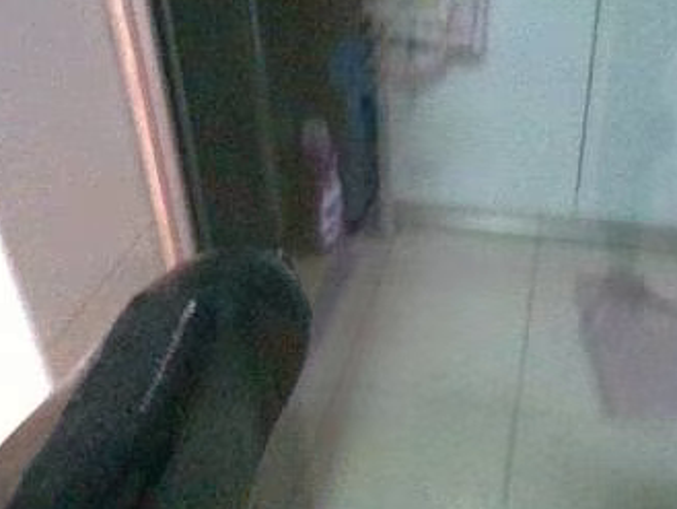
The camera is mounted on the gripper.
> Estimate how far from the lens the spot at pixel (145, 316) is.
approximately 7.9 centimeters
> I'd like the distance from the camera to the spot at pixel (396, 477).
approximately 87.7 centimeters
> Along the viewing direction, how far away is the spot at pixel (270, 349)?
approximately 8.8 centimeters
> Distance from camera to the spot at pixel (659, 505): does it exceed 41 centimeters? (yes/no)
yes
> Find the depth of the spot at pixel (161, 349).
approximately 7.3 centimeters
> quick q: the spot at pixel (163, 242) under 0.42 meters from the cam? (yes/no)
no
